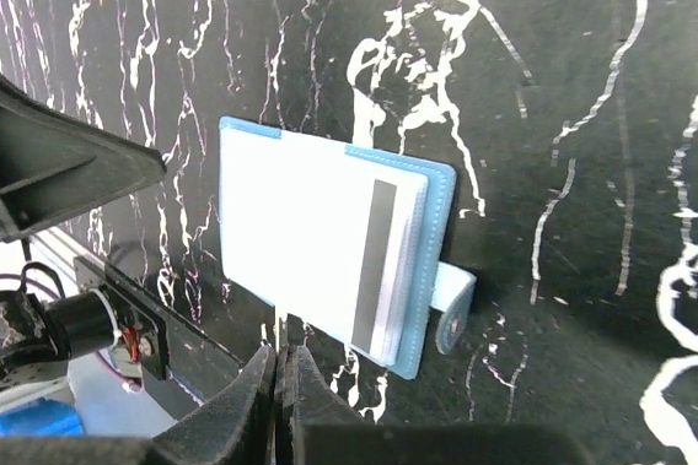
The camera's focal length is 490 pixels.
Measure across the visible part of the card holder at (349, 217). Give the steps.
True size ≈ 9.6 cm
Edge pixels: (320, 328), (359, 148)
Apparent size = √((359 − 320)² + (328 − 148)²) = 184 px
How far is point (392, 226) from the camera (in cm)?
20.8
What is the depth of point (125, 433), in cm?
63.4
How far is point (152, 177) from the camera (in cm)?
26.2
